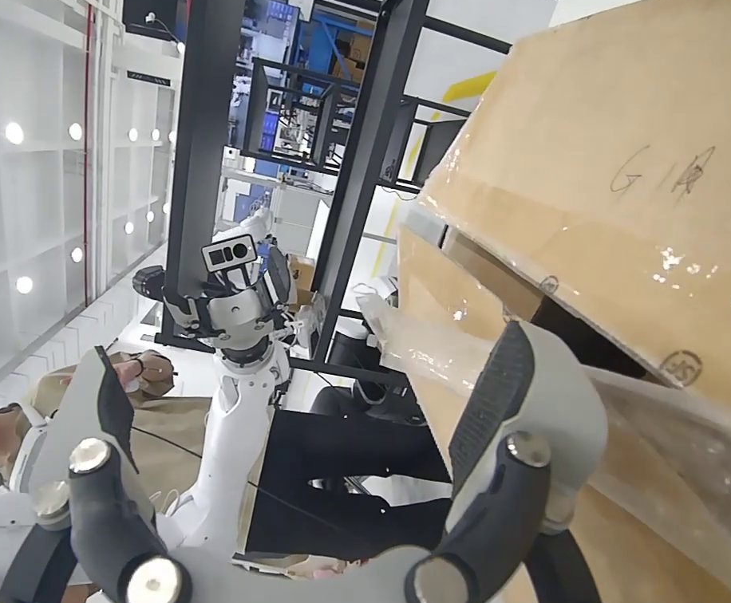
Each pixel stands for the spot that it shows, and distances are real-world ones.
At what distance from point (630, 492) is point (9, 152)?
16.898ft

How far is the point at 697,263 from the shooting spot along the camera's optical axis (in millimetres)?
108

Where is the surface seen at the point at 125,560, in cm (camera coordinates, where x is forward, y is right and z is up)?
(5.6, -3.8, -4.2)

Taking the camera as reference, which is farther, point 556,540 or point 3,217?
point 3,217

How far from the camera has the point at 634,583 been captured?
0.399ft

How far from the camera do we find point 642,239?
4.98 inches

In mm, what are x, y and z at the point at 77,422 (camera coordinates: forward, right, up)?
(80, -66, -28)

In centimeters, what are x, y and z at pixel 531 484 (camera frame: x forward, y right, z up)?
(7.1, 2.9, -3.3)

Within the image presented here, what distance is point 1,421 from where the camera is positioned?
708 millimetres

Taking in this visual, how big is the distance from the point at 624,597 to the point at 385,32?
97.1cm

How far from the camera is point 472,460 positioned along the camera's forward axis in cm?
8.4

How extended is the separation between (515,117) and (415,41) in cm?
50.7

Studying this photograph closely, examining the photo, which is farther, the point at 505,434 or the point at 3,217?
the point at 3,217

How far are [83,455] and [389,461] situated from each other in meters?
0.88

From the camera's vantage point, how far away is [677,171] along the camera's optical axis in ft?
0.40

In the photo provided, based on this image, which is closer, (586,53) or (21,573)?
(21,573)

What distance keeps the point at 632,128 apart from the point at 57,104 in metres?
5.55

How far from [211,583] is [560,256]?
15.2 centimetres

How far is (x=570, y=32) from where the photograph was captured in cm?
20.2

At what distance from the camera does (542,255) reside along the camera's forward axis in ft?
0.55

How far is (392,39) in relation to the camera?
0.72 metres

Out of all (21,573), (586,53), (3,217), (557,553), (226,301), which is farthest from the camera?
(3,217)

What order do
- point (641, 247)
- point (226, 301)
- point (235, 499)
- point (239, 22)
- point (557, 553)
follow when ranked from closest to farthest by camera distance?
point (557, 553)
point (641, 247)
point (226, 301)
point (235, 499)
point (239, 22)
